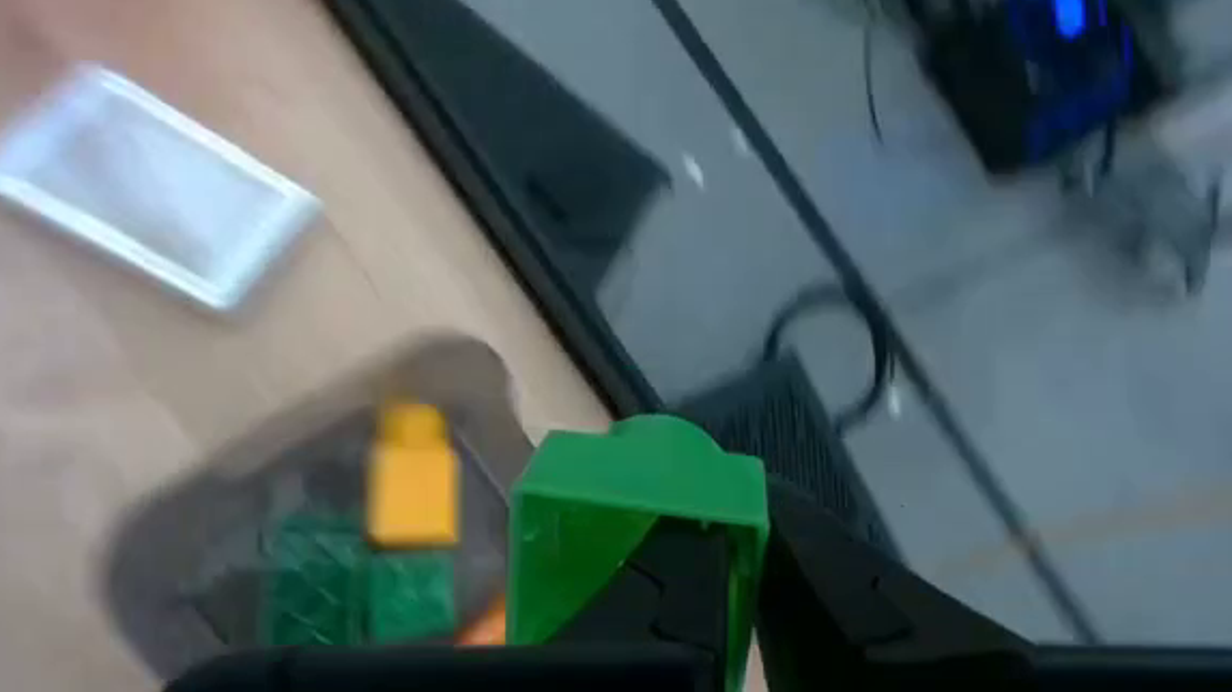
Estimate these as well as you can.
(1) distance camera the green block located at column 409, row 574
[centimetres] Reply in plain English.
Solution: Roughly 27.6 centimeters.
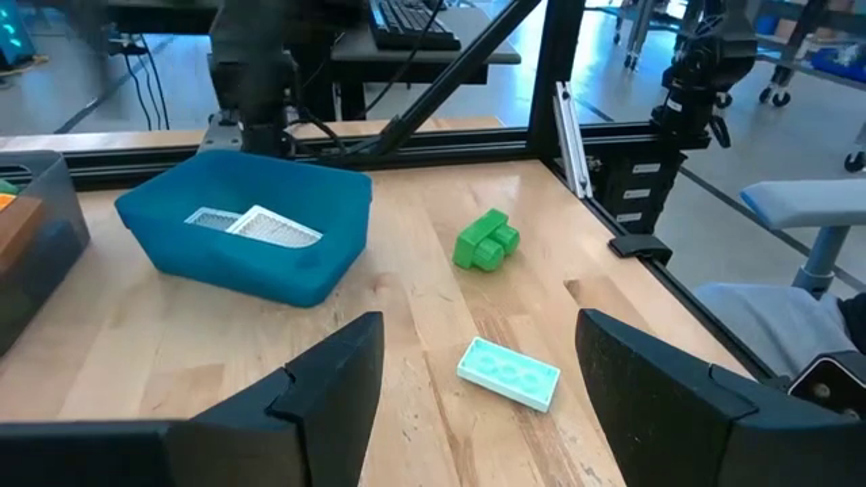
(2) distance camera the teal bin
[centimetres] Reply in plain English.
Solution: Roughly 44.6 centimeters.
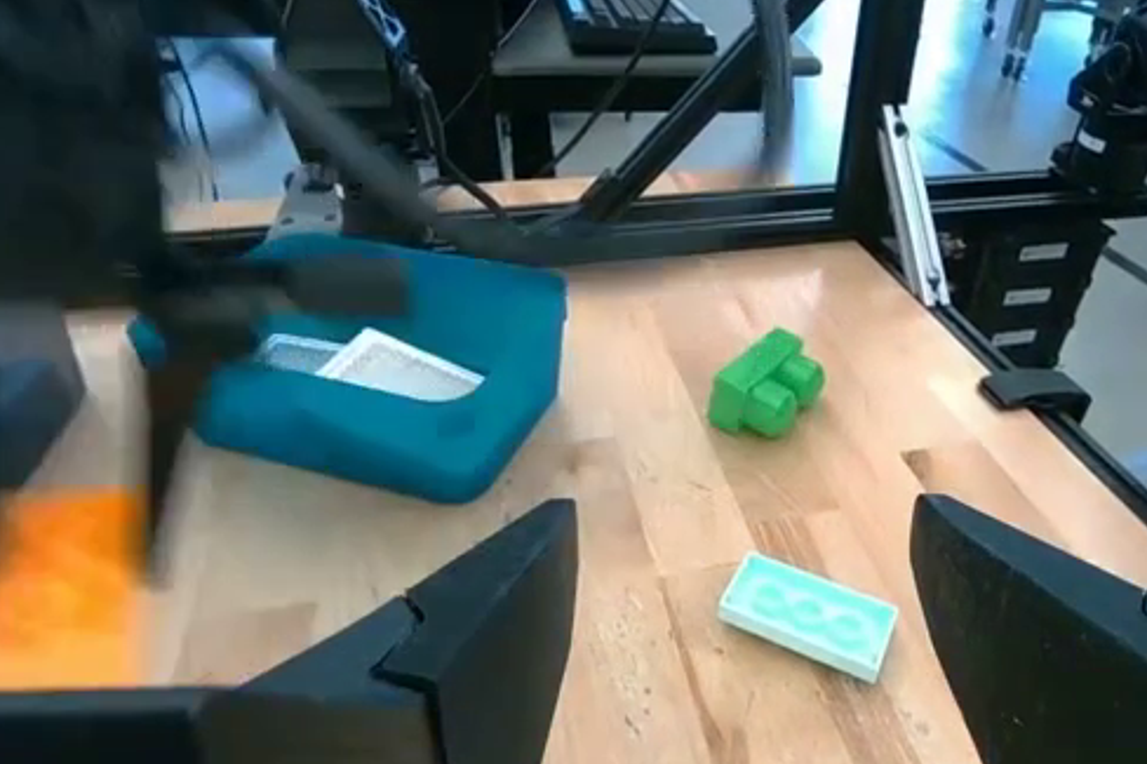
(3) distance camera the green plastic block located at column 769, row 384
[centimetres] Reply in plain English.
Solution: Roughly 39.7 centimeters.
